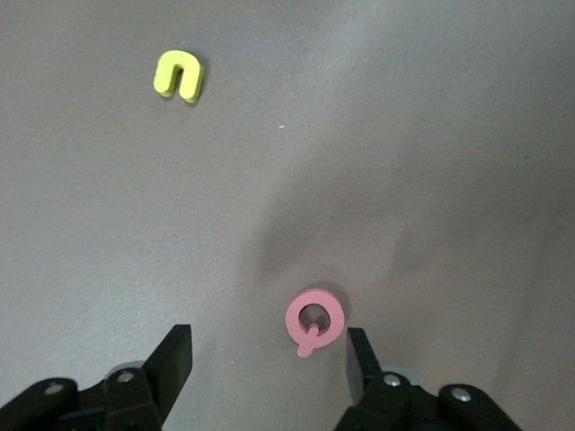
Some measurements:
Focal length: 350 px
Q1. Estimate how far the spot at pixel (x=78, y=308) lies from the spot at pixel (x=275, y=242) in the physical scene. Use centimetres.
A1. 12.2 cm

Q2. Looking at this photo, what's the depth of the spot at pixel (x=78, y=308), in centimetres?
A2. 20.3 cm

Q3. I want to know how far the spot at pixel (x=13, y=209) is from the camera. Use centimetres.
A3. 20.0 cm

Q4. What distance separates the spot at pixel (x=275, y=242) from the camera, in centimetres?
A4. 19.7 cm

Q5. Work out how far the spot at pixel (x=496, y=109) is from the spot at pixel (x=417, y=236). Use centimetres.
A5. 8.2 cm

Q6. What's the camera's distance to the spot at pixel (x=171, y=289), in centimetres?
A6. 20.0 cm

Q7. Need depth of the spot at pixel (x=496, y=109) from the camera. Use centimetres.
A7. 18.9 cm

